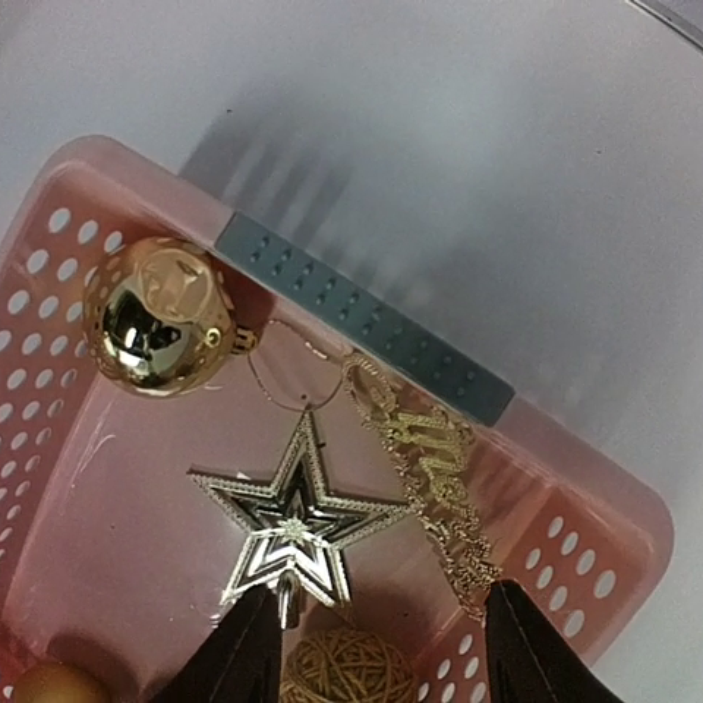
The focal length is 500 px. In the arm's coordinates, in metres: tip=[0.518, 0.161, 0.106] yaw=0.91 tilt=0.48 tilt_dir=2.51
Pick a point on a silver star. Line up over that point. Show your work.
Silver star: at (296, 519)
Going straight down, the gripper lands at: (387, 490)
Offset right in the image: about -0.036 m
Offset up in the image: about -0.013 m
Image right, in the arm's axes = (cos(yaw), sin(yaw)) = (cos(0.91), sin(0.91)) = (0.614, 0.790)
Image up, in the arm's axes = (-sin(yaw), cos(yaw)) = (-0.790, 0.614)
Move = offset right * image right + offset up * image up = -0.036 * (0.614, 0.790) + (-0.013) * (-0.790, 0.614) = (-0.012, -0.036) m
Goal = tip + move = (0.518, 0.161) + (-0.012, -0.036) = (0.506, 0.125) m
Length of the move = sqrt((-0.012)^2 + (-0.036)^2) = 0.038 m
Already lined up (within 0.02 m)? 0.038 >= 0.02, so no
